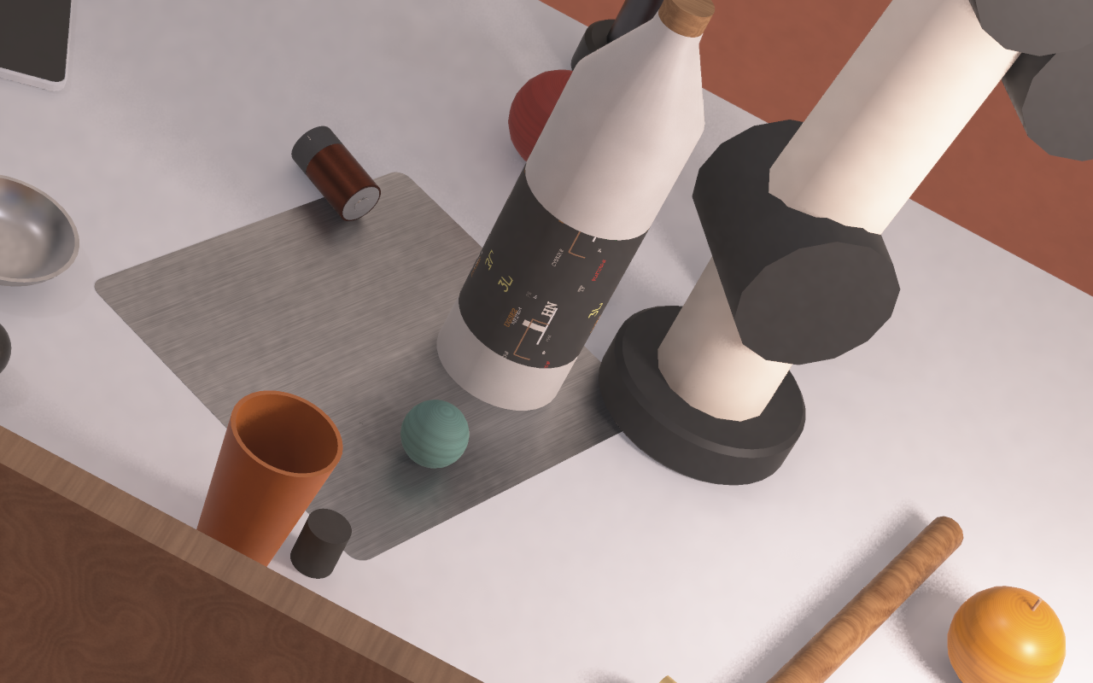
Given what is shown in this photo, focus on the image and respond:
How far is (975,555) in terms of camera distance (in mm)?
1938

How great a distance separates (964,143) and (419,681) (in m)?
2.525

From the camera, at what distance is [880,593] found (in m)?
1.829

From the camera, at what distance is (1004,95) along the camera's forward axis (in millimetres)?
3760

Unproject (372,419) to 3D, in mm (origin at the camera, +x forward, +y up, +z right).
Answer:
(1796, -49, -110)

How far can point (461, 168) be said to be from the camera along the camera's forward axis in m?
2.025

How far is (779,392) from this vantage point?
75.69 inches

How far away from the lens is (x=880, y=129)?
172.8 cm

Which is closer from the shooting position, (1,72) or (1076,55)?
(1076,55)

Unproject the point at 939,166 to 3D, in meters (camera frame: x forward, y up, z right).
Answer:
(3.568, 0.219, 0.493)

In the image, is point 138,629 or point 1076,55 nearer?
point 138,629

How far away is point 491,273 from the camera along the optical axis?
1808 millimetres

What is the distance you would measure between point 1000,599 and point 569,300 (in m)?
0.333

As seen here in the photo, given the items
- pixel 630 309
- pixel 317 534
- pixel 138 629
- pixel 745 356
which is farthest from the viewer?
pixel 630 309

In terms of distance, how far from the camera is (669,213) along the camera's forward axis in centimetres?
208.6

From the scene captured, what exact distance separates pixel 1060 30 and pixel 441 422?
0.443 m

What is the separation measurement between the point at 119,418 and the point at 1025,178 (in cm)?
212.2
